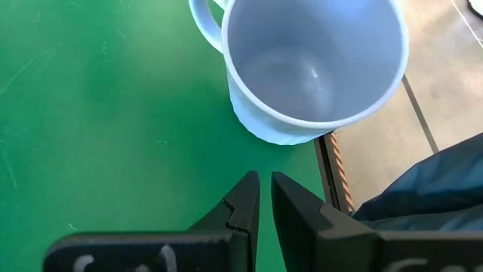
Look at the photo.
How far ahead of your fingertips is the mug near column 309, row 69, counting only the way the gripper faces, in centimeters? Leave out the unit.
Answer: 7.4
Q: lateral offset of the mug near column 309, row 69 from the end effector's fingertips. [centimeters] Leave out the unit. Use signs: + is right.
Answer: 3.4
